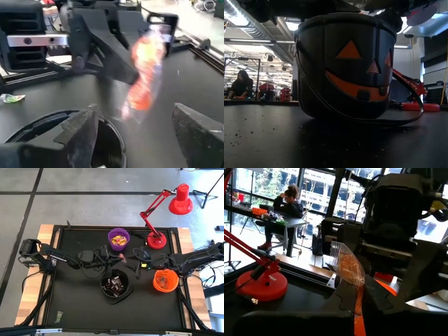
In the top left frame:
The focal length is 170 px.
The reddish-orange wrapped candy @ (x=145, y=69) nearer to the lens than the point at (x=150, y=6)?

Yes.

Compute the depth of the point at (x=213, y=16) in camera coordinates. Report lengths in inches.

It's roughly 124.8 inches from the lens.

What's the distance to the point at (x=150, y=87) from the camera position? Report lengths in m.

The point at (x=150, y=87) sits about 0.112 metres away.

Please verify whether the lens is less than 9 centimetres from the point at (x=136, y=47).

No.

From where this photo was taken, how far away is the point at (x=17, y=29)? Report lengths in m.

The depth is 0.148 metres.

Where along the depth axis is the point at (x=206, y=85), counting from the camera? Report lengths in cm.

Somewhere near 47.0 centimetres.

